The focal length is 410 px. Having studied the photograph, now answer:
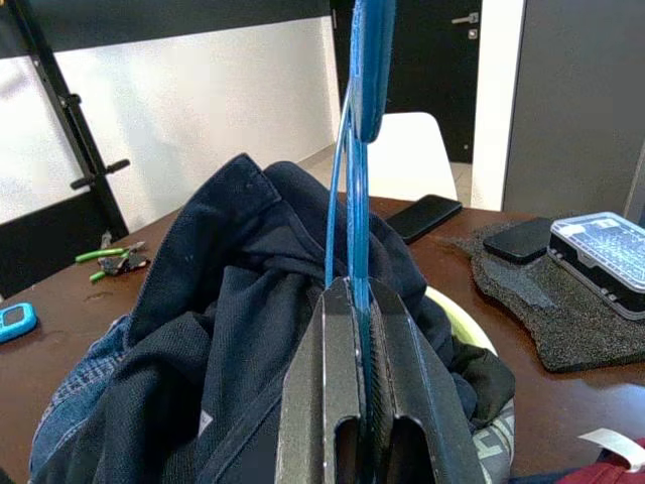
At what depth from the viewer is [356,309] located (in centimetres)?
9.0

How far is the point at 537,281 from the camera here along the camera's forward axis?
0.48 metres

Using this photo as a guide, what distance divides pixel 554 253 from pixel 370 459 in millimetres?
523

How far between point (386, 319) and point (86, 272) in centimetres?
74.5

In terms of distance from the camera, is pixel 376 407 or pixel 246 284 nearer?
pixel 376 407

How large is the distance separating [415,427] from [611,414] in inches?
14.33

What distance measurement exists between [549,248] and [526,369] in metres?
0.20

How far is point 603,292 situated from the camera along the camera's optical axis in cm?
43.0

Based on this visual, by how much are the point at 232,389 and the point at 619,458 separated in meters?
0.23

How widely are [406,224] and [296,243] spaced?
0.45 meters

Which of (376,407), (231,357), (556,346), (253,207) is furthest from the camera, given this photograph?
(556,346)

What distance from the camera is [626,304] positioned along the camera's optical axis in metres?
0.41

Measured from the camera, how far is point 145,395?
7.03 inches

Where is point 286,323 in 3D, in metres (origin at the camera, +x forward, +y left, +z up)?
(0.199, 0.018, -0.042)

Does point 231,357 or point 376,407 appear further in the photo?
point 231,357

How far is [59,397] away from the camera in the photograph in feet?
0.94

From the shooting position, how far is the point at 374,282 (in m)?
0.10

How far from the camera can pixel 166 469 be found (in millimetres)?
164

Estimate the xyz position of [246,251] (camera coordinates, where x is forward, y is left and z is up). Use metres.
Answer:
(0.239, 0.045, -0.009)

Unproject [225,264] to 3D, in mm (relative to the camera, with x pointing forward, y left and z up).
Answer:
(241, 58, -17)

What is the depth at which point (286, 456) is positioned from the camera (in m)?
0.06

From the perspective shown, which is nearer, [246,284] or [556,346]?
[246,284]

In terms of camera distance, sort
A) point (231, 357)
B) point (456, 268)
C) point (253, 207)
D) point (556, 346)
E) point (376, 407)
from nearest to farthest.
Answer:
point (376, 407), point (231, 357), point (253, 207), point (556, 346), point (456, 268)
